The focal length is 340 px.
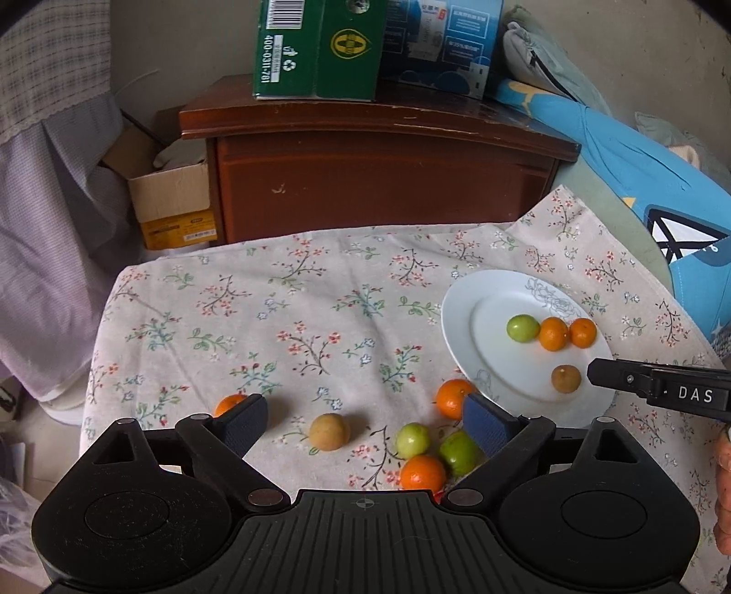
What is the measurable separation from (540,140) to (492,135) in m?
0.08

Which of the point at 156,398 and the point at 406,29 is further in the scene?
the point at 406,29

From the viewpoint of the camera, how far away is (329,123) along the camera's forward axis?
11.21 inches

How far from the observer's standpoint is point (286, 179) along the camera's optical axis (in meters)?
0.33

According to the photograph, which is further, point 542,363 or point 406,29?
point 406,29

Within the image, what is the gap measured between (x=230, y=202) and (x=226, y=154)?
5.6 cm

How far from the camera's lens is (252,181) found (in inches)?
12.63

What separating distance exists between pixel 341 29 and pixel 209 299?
28.6cm

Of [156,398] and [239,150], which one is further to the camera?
[239,150]

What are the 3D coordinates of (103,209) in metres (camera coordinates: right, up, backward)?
(-0.366, 0.147, -0.352)

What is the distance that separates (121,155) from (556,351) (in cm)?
66.2

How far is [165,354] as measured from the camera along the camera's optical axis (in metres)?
0.26

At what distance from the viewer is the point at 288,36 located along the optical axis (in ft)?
0.72

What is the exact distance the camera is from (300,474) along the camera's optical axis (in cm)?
21.2

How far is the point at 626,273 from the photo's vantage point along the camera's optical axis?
330 mm

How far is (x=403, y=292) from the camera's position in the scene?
1.154 feet

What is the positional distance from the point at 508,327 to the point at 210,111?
34.8cm

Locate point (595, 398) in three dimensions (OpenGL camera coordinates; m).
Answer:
(0.220, -0.080, -0.269)

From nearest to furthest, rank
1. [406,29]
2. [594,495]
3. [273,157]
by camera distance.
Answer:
[594,495], [273,157], [406,29]

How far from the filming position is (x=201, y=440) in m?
0.08

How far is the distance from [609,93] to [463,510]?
3.856 feet

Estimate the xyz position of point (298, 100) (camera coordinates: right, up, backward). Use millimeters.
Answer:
(-63, 199, -266)

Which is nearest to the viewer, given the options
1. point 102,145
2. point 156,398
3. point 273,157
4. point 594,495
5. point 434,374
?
point 594,495
